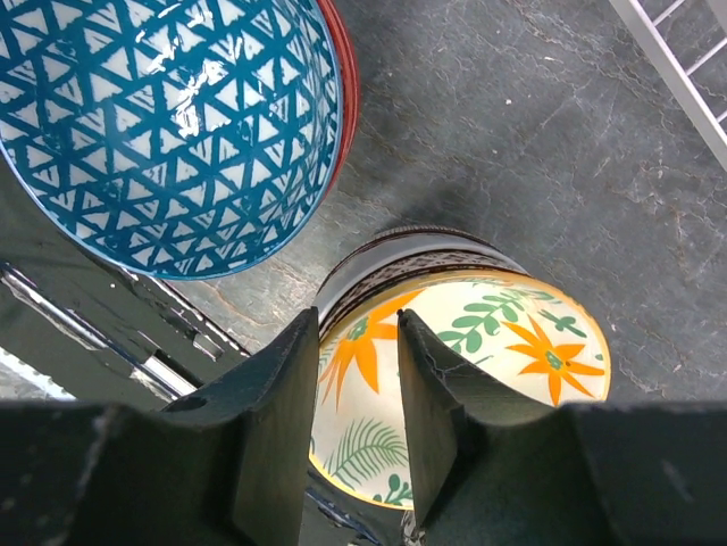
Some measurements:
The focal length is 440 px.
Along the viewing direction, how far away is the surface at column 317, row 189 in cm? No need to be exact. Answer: roughly 14 cm
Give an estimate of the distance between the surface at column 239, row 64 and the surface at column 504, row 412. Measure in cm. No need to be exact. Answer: roughly 16 cm
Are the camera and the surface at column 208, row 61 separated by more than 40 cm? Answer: no
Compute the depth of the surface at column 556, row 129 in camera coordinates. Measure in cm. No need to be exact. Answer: roughly 24 cm
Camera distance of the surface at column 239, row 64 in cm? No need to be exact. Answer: roughly 17 cm
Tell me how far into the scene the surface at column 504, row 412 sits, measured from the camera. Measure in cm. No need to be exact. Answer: roughly 7 cm
